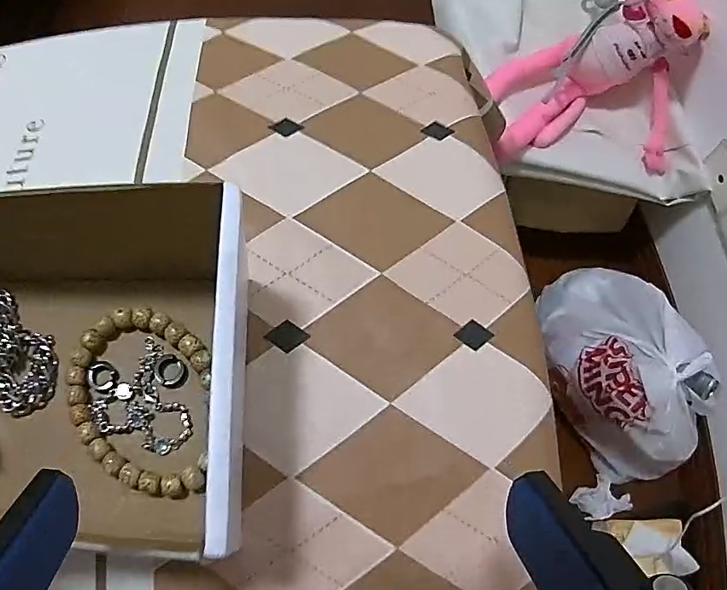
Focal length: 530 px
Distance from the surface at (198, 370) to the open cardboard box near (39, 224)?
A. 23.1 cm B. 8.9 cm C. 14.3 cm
B

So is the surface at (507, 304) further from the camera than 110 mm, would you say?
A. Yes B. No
A

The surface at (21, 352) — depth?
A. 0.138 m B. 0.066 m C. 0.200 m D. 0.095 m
C

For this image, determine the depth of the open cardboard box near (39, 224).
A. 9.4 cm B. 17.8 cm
B

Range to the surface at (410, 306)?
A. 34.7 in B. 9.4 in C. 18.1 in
B

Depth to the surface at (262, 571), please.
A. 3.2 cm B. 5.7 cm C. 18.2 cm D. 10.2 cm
C

